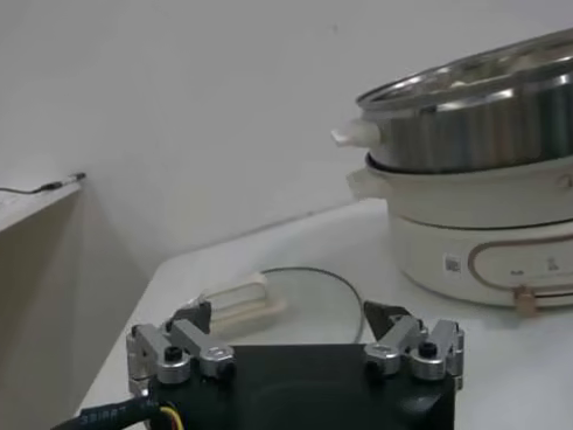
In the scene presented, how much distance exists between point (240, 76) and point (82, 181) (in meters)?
0.372

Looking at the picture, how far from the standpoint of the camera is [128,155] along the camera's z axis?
0.727 m

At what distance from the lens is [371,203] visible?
751 mm

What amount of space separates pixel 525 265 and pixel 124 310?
0.766 metres

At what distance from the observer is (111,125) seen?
708 millimetres

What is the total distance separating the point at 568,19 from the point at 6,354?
134.1cm

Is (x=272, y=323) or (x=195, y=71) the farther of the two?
(x=195, y=71)

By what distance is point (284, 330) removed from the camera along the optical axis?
45.4 centimetres

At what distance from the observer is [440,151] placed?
342mm

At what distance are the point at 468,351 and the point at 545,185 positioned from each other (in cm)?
15.5

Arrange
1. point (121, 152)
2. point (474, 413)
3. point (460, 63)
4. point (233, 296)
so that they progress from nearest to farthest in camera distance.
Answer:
point (474, 413) → point (233, 296) → point (460, 63) → point (121, 152)

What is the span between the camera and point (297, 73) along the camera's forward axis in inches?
27.63

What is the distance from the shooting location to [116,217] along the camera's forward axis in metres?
0.763

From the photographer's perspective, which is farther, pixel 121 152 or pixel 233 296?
pixel 121 152

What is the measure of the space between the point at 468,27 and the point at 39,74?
2.555 ft

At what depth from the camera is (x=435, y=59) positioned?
712 mm

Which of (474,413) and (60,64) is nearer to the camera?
(474,413)

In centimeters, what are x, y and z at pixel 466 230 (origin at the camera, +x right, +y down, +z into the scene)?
(16.5, 1.5, 36.0)

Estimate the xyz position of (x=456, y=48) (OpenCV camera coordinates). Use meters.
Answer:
(0.308, -0.301, 0.708)

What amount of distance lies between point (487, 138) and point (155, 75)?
1.897 ft

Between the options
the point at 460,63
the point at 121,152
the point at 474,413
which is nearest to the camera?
the point at 474,413

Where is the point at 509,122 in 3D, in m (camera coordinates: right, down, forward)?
(0.172, -0.071, 0.303)

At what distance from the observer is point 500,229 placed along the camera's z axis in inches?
13.48
